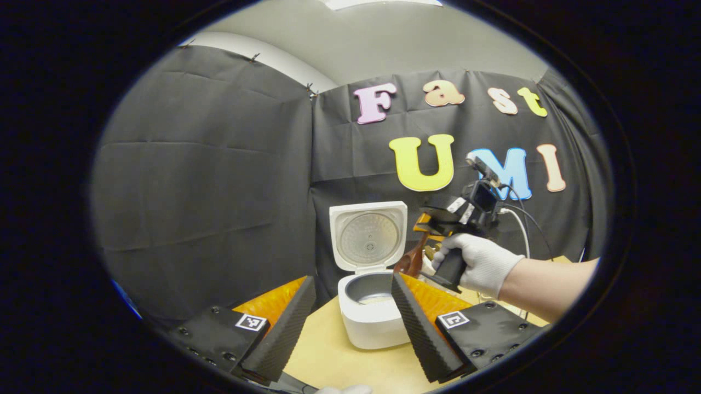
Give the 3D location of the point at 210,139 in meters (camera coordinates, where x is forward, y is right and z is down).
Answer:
(0.550, -0.623, -0.298)

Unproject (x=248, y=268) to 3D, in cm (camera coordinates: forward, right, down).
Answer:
(66.9, -48.6, 37.7)

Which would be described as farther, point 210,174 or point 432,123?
point 432,123

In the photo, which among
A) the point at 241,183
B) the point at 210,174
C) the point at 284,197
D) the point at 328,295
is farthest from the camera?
the point at 328,295

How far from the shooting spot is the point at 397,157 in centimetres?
91.4

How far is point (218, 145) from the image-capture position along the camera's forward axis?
0.589 m

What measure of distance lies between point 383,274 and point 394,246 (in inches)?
4.93

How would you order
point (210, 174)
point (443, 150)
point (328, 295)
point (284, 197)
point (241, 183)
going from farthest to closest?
point (328, 295) → point (284, 197) → point (443, 150) → point (241, 183) → point (210, 174)

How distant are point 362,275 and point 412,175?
62.3 centimetres

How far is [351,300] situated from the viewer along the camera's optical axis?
0.410 metres

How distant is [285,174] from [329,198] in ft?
1.035

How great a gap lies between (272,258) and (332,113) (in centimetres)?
112.1

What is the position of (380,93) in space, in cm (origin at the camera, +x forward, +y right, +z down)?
(97.0, 20.5, -80.9)

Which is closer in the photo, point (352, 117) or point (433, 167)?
point (433, 167)

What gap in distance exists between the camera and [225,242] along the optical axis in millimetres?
602

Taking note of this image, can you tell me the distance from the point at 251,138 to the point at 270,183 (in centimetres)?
29.3

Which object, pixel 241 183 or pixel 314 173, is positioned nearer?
pixel 241 183

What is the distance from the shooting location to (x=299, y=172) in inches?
40.62

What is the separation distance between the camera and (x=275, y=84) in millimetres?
845

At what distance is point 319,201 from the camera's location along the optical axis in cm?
109.5

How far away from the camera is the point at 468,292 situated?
0.486m

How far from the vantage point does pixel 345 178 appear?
1.047 m

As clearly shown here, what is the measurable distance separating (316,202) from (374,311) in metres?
0.858
